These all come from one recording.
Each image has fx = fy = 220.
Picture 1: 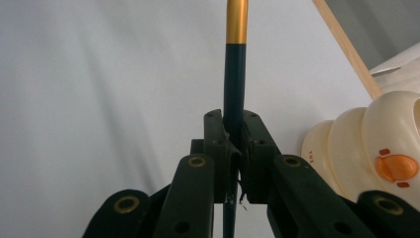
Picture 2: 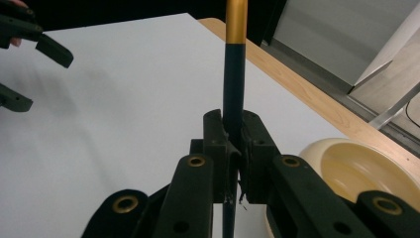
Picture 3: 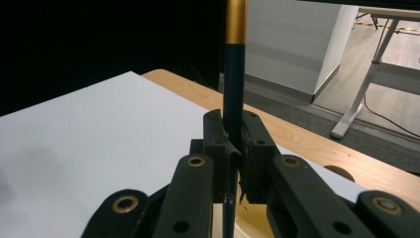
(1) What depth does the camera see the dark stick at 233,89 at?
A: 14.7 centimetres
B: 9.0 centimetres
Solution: B
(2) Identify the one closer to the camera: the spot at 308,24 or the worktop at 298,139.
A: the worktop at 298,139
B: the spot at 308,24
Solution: A
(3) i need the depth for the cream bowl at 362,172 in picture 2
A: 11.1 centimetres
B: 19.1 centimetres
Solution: B
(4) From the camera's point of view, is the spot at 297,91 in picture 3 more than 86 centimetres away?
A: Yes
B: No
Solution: A
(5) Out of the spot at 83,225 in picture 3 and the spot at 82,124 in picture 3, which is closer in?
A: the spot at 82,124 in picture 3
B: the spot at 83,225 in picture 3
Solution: B
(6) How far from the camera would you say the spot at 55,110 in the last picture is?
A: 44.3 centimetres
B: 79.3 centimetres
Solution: A
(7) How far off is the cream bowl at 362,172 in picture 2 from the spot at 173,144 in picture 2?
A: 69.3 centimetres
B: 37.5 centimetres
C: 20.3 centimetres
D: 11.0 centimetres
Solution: C
